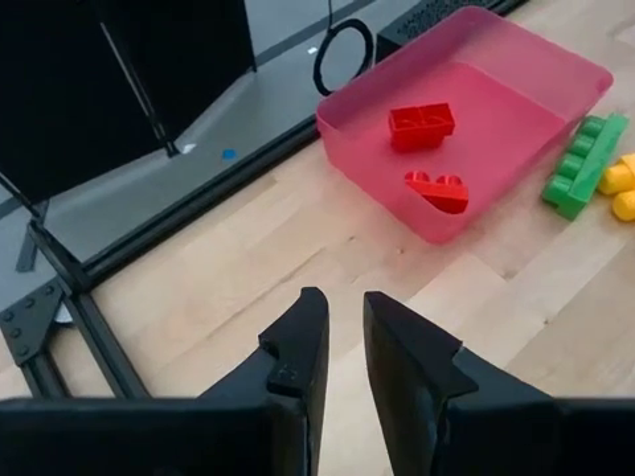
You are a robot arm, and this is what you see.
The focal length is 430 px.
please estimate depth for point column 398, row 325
83 millimeters
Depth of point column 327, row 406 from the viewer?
348 millimeters
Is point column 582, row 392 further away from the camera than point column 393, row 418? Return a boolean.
True
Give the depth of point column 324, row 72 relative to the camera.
1809 millimeters
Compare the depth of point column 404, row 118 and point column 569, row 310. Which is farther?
Point column 404, row 118
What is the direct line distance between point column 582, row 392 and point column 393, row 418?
339 millimeters
